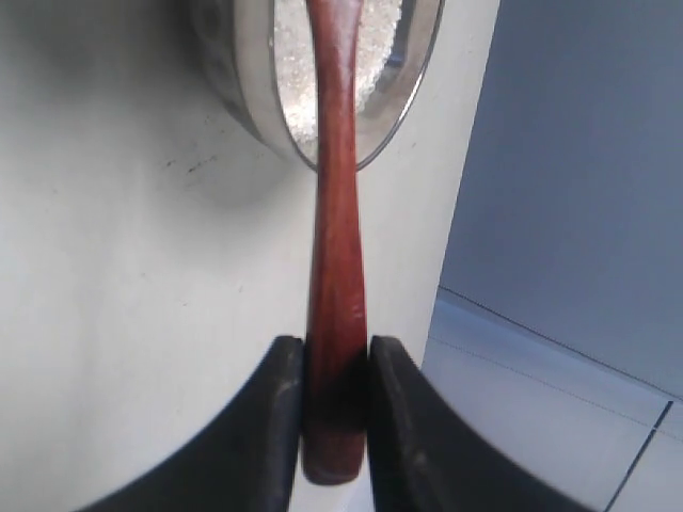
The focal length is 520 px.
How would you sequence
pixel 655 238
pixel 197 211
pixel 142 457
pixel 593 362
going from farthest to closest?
pixel 593 362 → pixel 655 238 → pixel 142 457 → pixel 197 211

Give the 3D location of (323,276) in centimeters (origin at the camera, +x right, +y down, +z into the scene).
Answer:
(-0.3, 0.9, 10.8)

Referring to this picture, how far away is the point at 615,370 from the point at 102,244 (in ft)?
3.315

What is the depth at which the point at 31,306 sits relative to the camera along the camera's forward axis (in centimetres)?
19.6

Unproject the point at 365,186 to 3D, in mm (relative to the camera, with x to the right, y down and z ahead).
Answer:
(20, -38, 418)

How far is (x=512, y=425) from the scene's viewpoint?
1.128m

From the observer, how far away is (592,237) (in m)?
0.901

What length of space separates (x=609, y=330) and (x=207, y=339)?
87.7cm

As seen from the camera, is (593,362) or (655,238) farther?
(593,362)

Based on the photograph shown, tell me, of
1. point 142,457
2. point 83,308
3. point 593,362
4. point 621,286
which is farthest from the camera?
point 593,362

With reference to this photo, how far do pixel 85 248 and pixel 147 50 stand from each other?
0.080 m

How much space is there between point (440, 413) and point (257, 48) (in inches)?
4.94

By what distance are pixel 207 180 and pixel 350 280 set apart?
165 millimetres

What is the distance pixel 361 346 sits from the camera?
109 millimetres

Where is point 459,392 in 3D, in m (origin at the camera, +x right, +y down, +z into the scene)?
(0.263, 0.349, 1.165)

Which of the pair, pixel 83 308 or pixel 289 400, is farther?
pixel 83 308

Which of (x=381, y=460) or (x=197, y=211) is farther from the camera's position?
(x=197, y=211)

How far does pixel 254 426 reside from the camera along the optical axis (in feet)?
0.260

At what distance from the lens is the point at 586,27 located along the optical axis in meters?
0.759

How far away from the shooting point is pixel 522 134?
88.6cm

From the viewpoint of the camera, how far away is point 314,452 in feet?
0.348

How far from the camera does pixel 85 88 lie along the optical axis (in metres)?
0.186

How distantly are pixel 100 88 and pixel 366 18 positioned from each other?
0.130 meters
